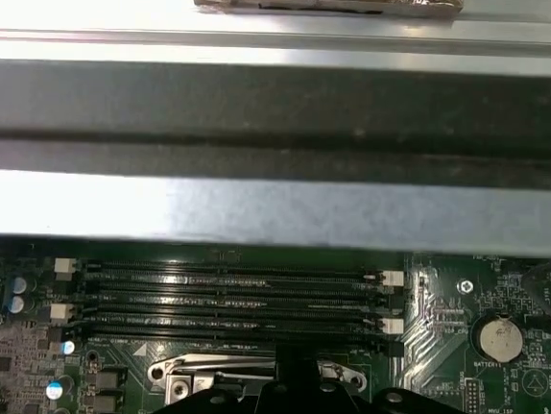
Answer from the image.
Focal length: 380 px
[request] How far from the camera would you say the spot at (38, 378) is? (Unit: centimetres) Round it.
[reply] Looks like 18 cm.
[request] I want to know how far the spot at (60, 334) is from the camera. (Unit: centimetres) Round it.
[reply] About 16 cm from the camera.
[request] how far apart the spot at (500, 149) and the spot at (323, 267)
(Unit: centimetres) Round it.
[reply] About 15 cm.
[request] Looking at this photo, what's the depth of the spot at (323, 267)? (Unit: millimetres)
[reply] The depth is 183 mm.
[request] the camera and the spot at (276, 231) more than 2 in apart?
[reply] No.
